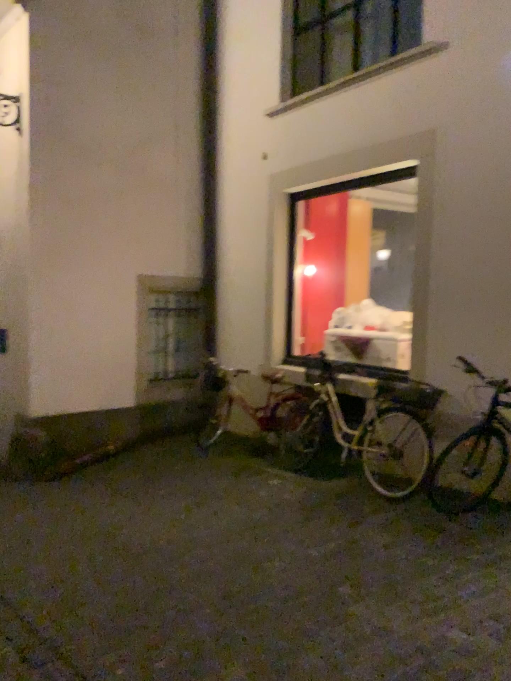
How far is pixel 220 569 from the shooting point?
3.36 metres

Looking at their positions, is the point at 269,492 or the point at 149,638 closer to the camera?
the point at 149,638

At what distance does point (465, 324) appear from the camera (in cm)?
433

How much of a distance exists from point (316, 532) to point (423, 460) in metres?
1.26

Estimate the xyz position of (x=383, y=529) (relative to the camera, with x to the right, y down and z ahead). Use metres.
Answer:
(0.86, 1.32, 3.83)

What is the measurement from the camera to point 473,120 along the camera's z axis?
426cm

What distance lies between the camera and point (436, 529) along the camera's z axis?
148 inches

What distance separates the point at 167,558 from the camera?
3564mm

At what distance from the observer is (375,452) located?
4766mm

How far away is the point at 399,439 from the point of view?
4.64 metres

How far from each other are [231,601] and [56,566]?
127cm

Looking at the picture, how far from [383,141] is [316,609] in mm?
3730

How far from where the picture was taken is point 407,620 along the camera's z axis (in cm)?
269

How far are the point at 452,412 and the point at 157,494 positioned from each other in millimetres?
2560

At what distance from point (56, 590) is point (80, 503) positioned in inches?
67.8

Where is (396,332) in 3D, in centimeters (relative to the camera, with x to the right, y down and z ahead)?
(123, 0, 495)

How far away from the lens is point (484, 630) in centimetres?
257

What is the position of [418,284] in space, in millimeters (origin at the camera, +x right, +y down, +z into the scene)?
(1346, -399, 4703)

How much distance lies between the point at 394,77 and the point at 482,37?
778 millimetres
